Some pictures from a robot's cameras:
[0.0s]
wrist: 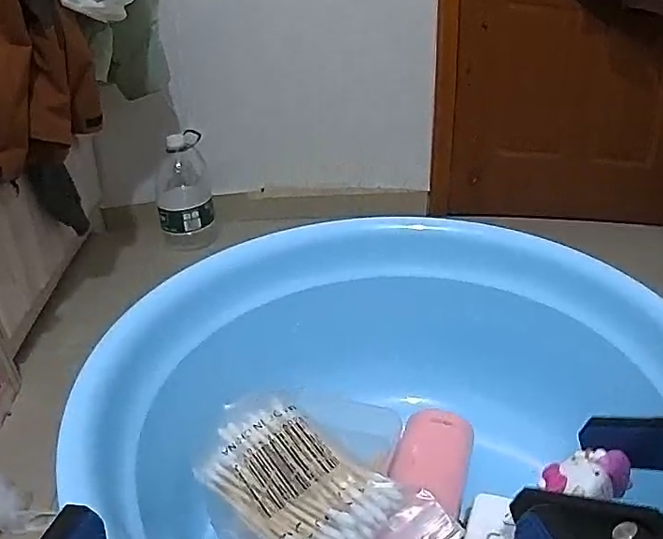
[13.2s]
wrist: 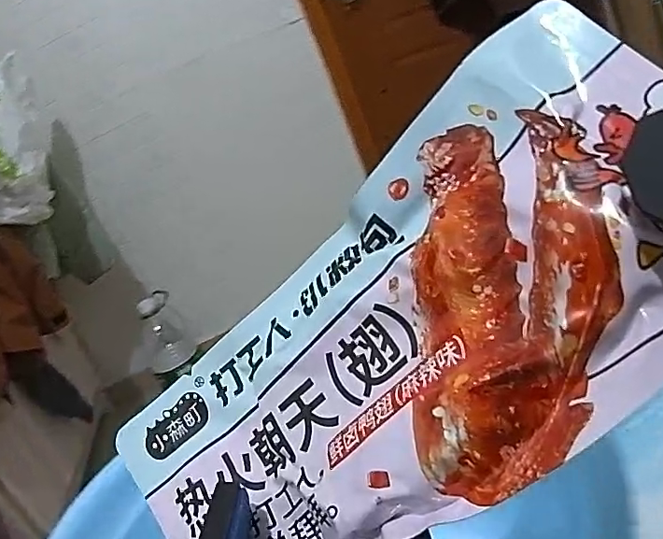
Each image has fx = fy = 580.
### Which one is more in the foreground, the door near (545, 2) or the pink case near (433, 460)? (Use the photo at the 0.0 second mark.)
the pink case

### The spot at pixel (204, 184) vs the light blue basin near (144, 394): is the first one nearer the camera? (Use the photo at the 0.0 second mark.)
no

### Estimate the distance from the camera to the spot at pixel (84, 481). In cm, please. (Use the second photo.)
138.1 cm

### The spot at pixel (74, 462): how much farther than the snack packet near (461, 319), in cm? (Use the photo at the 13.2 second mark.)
118.3 cm

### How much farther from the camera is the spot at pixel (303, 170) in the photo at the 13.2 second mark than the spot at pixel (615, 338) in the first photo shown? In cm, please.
135.2 cm

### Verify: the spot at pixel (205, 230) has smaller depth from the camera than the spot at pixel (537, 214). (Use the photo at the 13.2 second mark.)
no

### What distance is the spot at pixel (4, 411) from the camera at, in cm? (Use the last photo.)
104.9 cm

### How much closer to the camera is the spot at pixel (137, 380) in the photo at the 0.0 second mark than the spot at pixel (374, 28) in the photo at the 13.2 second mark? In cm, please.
126.0 cm

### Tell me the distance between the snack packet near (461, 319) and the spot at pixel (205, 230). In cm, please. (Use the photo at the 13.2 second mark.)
156.0 cm

